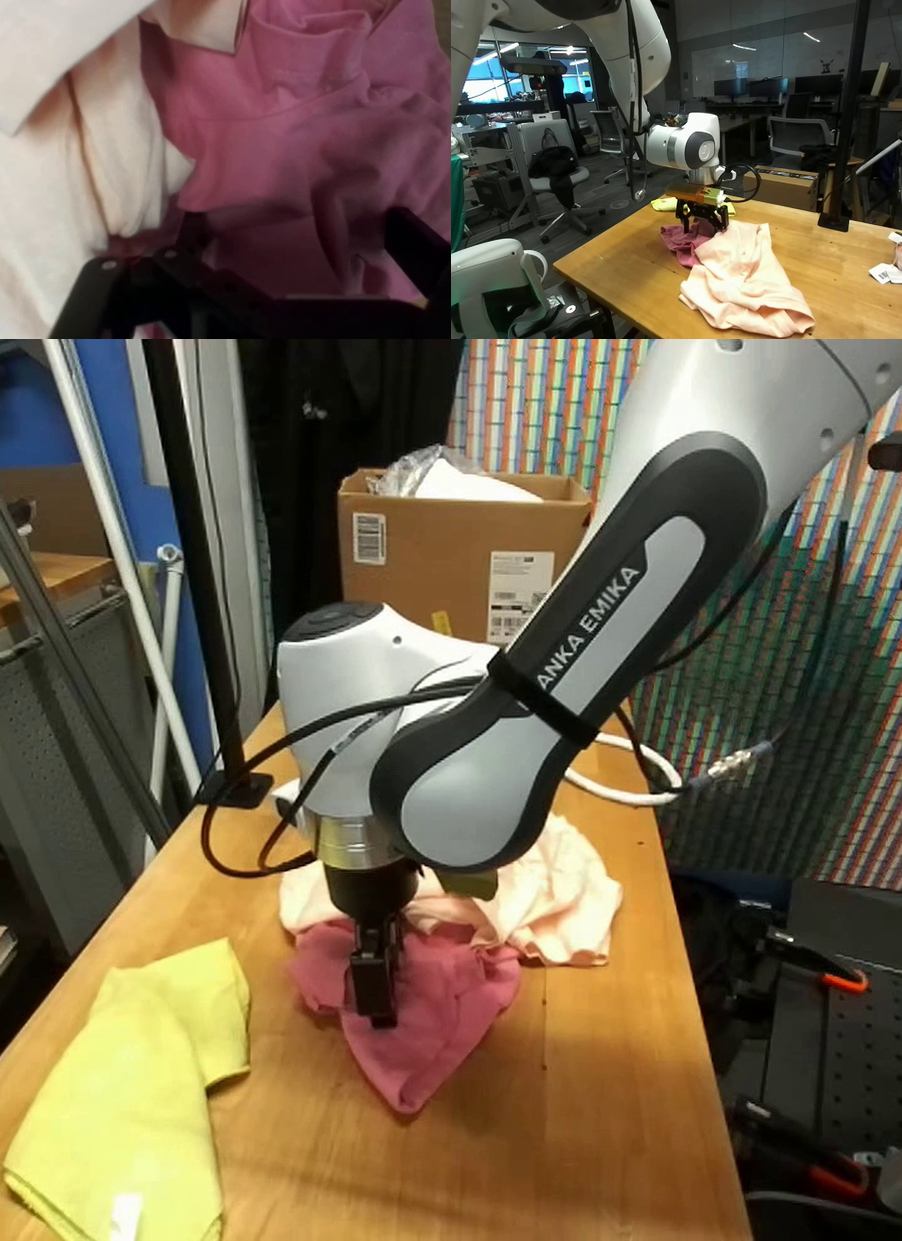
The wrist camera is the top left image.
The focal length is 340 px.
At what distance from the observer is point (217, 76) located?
13.5cm

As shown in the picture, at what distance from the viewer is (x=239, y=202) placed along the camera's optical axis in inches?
5.48

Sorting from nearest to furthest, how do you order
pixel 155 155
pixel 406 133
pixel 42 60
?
pixel 42 60 < pixel 155 155 < pixel 406 133

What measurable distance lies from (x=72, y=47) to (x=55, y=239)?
60mm

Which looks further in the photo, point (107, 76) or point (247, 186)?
point (247, 186)

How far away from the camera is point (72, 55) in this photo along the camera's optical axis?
0.094 metres

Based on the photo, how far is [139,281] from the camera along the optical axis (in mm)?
109

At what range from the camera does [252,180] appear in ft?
0.452

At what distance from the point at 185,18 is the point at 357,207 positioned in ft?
0.337

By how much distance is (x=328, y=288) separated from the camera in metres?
0.146

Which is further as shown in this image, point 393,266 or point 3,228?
point 393,266

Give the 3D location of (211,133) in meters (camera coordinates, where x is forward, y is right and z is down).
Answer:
(0.140, -0.006, -0.015)

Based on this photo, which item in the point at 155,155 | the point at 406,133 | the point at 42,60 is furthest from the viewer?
the point at 406,133

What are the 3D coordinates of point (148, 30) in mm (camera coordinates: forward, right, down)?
(132, -29, -53)

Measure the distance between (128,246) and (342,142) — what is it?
94 millimetres

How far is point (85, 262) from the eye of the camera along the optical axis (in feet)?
0.368

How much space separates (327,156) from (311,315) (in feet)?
0.243

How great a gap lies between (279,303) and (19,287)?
0.087 metres

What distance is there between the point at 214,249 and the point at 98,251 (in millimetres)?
49

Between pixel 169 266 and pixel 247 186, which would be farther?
pixel 247 186

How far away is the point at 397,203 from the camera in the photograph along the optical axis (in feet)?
0.489

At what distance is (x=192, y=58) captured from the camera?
13.5 cm

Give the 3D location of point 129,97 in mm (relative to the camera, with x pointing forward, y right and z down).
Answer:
(116, -32, -24)
